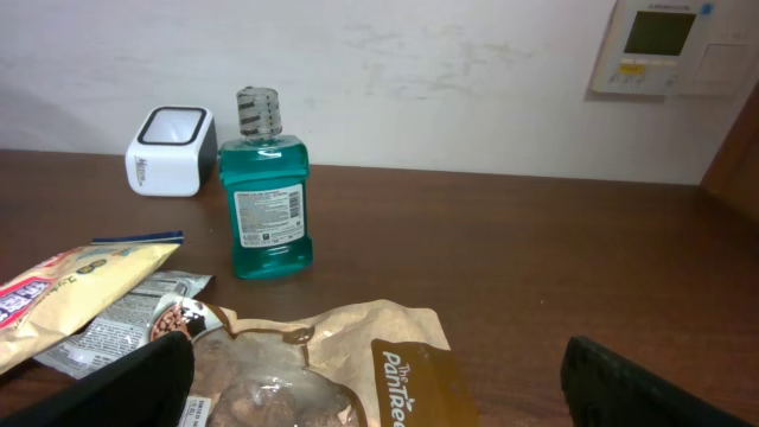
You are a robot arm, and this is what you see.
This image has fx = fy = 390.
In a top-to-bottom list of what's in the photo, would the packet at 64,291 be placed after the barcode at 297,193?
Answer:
Yes.
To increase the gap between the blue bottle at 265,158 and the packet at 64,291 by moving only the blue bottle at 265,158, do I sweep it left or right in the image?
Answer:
Right.
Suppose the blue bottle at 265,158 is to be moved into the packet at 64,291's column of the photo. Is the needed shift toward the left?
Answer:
Yes.
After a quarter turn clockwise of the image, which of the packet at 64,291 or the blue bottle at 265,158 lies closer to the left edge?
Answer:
The packet.
